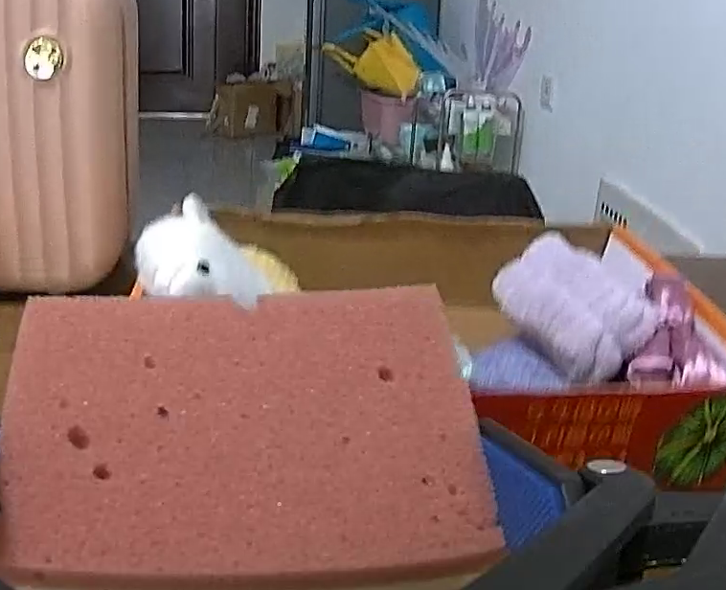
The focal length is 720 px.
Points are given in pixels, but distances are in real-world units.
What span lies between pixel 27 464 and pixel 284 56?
15.287ft

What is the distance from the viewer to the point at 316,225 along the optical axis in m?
0.501

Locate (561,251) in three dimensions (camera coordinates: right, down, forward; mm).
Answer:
(113, -23, 394)

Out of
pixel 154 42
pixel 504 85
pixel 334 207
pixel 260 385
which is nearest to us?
pixel 260 385

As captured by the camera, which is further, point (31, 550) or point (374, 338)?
point (374, 338)

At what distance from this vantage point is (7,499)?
0.115 metres

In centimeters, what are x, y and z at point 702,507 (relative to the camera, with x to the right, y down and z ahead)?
(5.3, 3.2, 9.8)

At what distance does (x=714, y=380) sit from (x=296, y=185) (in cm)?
101.9

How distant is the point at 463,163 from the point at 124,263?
1631mm

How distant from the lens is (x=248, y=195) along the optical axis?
3.261 meters

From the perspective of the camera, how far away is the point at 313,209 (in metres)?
1.298

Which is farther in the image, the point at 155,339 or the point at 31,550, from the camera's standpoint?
the point at 155,339

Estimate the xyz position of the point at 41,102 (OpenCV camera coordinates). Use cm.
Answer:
(-20.4, -12.4, 41.6)

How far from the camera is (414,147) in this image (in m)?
2.422

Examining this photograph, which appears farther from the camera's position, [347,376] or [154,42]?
[154,42]

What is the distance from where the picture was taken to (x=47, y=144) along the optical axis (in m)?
0.428

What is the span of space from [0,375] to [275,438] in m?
0.326

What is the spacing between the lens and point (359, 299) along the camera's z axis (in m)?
0.162

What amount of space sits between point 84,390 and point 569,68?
5.981ft

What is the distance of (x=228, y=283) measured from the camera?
1.132 feet

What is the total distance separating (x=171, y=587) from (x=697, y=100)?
135.1cm

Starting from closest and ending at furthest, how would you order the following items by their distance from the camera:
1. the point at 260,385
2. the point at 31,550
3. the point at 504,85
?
the point at 31,550, the point at 260,385, the point at 504,85

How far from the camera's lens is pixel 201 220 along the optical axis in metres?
0.357
